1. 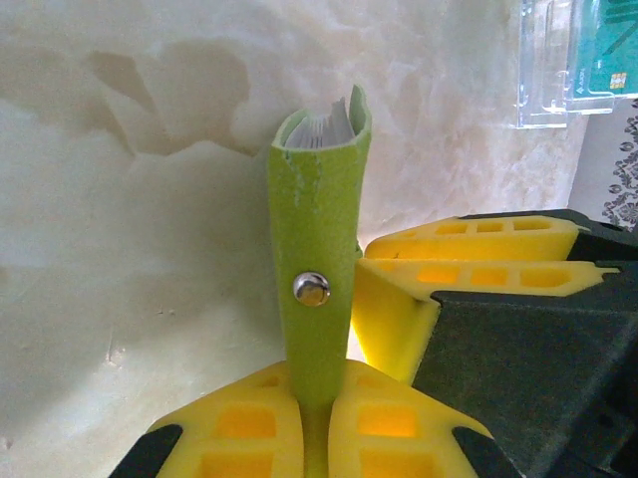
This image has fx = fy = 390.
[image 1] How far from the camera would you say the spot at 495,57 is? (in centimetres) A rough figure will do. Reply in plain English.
The spot at 495,57 sits 23 centimeters from the camera.
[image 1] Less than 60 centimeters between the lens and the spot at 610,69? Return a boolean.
true
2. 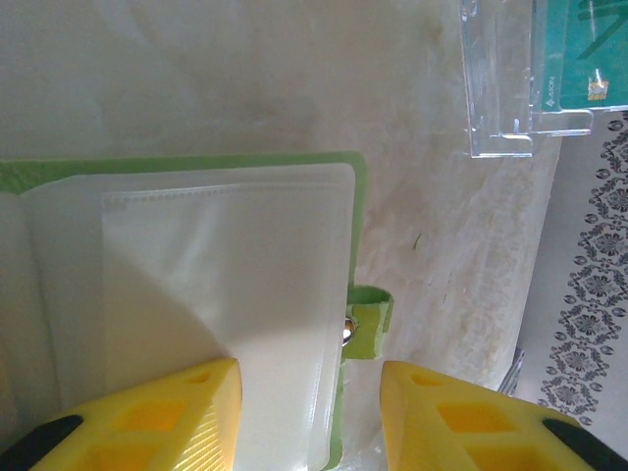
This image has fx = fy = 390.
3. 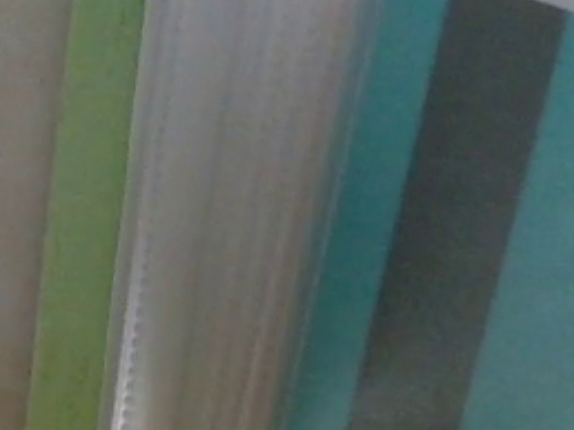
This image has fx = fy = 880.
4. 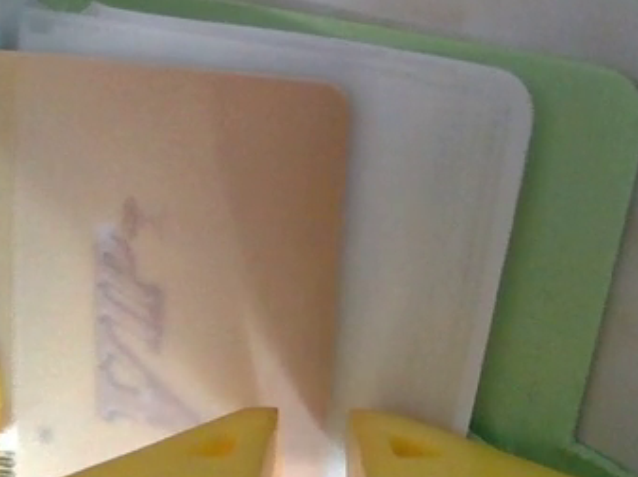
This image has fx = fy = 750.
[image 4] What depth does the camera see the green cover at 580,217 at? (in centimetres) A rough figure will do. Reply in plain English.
The distance from the camera to the green cover at 580,217 is 7 centimeters.
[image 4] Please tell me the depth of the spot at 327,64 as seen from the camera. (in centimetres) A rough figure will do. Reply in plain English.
The camera depth at the spot at 327,64 is 8 centimeters.
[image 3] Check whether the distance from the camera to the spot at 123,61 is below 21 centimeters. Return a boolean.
true
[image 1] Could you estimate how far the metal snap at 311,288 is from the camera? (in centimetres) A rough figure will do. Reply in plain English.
The range from the camera to the metal snap at 311,288 is 6 centimeters.
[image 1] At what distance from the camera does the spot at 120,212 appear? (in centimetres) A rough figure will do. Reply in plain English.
The camera depth at the spot at 120,212 is 9 centimeters.
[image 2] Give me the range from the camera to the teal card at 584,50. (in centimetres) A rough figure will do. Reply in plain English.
The teal card at 584,50 appears at a camera distance of 19 centimeters.
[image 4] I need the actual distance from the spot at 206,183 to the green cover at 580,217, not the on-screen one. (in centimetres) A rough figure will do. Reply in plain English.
The direct distance between the spot at 206,183 and the green cover at 580,217 works out to 4 centimeters.
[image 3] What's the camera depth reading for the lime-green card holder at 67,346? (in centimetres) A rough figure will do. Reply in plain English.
Relative to the camera, the lime-green card holder at 67,346 sits at a depth of 9 centimeters.
